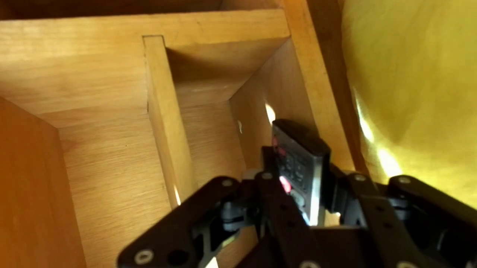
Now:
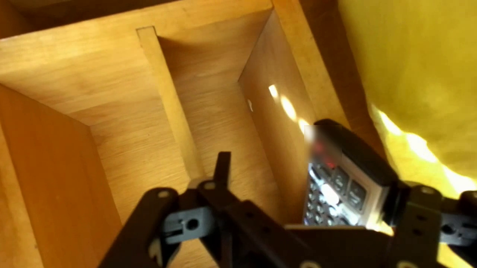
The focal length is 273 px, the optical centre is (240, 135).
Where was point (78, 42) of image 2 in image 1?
[71, 40]
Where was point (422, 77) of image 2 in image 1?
[431, 130]
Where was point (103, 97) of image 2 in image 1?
[83, 101]
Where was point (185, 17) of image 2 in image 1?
[198, 31]
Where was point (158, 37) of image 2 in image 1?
[166, 48]
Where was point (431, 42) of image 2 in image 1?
[447, 98]
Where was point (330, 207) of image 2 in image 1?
hidden
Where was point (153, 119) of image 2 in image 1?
[133, 129]
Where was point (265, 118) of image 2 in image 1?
[256, 144]
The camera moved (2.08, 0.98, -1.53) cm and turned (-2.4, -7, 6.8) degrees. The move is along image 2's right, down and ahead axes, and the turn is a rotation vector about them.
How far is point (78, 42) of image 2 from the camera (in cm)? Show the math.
Match in image 1: (71, 40)
Lens distortion: small
Without the rotation = (71, 40) rotated by (2.4, 7, -6.8) degrees = (102, 52)
Disparity in x = 102 - 78 = 24 px
Pixels from centre = 102 - 240 = -138 px
Depth = (focal length · move right - pixels from centre · move ahead) / disparity = (273 · 2.08 - (-138) · (-1.53)) / 24 = (567.84 - 211.14) / 24 = 356.7 / 24 = 14.9 cm
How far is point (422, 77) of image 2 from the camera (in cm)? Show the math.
Match in image 1: (431, 130)
Lens distortion: small
Without the rotation = (431, 130) rotated by (2.4, 7, -6.8) degrees = (483, 90)
Disparity in x = 483 - 422 = 61 px
Pixels from centre = 483 - 240 = 243 px
Depth = (focal length · move right - pixels from centre · move ahead) / disparity = (273 · 2.08 - 243 · (-1.53)) / 61 = (567.84 - (-371.79)) / 61 = 939.63 / 61 = 15.4 cm
